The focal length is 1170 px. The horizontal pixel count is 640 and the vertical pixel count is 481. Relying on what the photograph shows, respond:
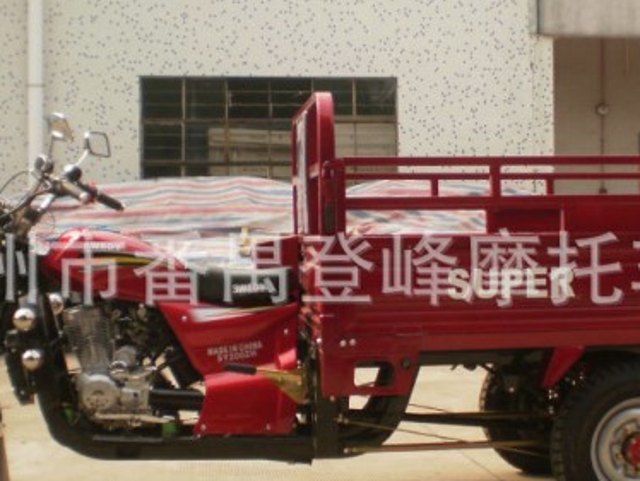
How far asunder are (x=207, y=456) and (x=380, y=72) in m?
10.4

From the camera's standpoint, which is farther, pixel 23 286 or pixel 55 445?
pixel 55 445

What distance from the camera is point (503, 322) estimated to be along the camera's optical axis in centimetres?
504

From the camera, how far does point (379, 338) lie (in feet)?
16.5

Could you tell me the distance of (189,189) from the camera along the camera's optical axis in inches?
523

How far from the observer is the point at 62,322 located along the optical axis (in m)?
5.51

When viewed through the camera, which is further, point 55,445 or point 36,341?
point 55,445

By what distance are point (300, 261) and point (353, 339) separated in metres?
0.78

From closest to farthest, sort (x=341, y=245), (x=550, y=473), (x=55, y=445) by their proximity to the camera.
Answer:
1. (x=341, y=245)
2. (x=550, y=473)
3. (x=55, y=445)

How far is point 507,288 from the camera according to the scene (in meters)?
5.04

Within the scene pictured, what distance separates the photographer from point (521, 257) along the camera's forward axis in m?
5.04

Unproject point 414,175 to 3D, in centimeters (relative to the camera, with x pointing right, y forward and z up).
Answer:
(44, 537, 30)

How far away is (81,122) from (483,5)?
17.4 feet

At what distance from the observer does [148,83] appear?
594 inches

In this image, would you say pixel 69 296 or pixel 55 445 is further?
pixel 55 445

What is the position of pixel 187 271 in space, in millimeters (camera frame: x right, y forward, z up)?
(-613, 5531, -144)

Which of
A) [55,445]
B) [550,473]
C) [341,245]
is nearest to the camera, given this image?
[341,245]

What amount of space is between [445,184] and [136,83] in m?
4.84

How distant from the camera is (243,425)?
5284 mm

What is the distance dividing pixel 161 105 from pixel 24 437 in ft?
25.5

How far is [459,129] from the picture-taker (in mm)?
15108

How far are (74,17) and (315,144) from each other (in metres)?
10.4

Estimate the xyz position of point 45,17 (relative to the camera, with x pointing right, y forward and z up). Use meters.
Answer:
(-3.37, 14.87, 2.74)
